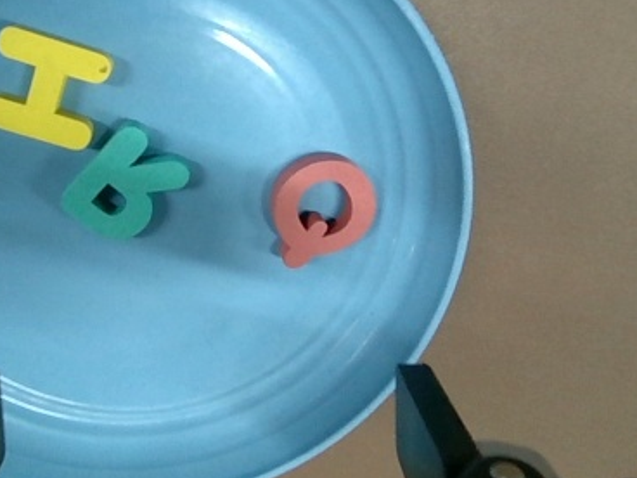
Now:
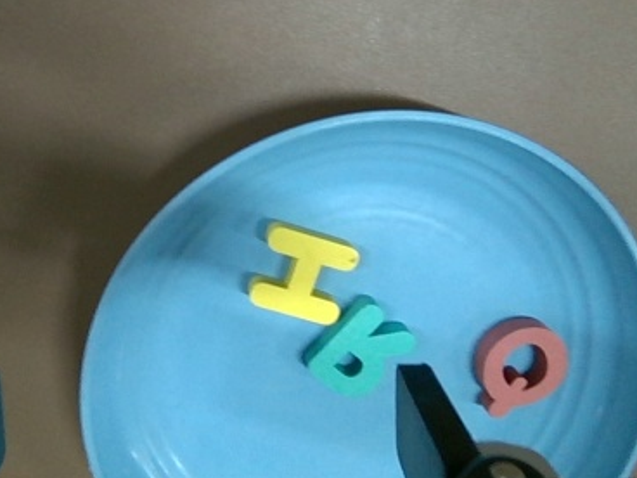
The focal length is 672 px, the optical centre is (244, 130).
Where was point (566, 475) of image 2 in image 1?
[375, 335]
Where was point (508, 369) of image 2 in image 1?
[307, 213]
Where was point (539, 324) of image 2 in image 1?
[342, 159]
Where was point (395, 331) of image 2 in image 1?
[163, 161]
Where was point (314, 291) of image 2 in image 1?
[58, 109]
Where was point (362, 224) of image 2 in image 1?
[120, 29]
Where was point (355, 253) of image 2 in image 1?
[107, 62]
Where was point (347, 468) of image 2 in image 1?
[122, 327]
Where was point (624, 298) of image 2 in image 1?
[435, 124]
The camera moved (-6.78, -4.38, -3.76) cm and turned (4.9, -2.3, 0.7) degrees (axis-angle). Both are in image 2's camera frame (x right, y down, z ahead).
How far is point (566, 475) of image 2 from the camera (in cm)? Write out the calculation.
In image 1: (375, 335)
Lens distortion: small
Corrected for the turn = (375, 335) rotated by (-4.9, 2.3, -0.7) degrees = (411, 400)
Disparity in x = 411 - 566 = -155 px
Pixels from centre = 411 - 244 = 167 px
Depth = (focal length * move right - pixels from centre * move ahead) / disparity = (672 * (-6.78) - 167 * (-3.76)) / (-155) = (-4556.16 - (-627.92)) / (-155) = -3928.24 / (-155) = 25.3 cm
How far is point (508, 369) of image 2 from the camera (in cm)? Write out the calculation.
In image 1: (307, 213)
Lens distortion: small
Corrected for the turn = (307, 213) rotated by (-4.9, 2.3, -0.7) degrees = (337, 272)
Disparity in x = 337 - 508 = -171 px
Pixels from centre = 337 - 244 = 93 px
Depth = (focal length * move right - pixels from centre * move ahead) / disparity = (672 * (-6.78) - 93 * (-3.76)) / (-171) = (-4556.16 - (-349.68)) / (-171) = -4206.48 / (-171) = 24.6 cm
